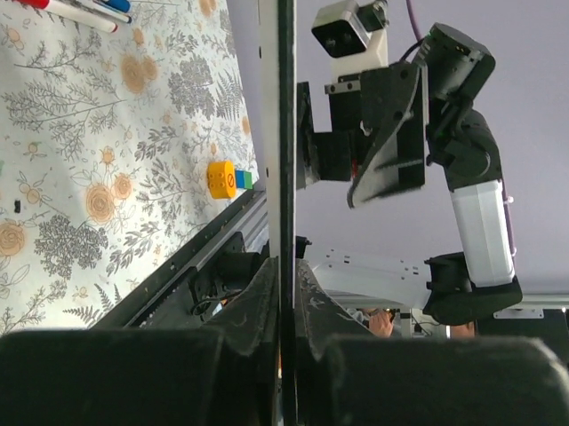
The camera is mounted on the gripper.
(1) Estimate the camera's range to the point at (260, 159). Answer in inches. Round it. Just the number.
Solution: 35
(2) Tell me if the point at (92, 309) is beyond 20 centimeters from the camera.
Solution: Yes.
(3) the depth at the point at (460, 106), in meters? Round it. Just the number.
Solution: 0.39
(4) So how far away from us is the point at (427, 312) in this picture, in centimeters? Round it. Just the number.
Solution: 55
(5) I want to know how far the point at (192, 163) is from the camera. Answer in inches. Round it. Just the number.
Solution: 23
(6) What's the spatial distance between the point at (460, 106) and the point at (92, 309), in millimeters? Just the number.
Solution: 427
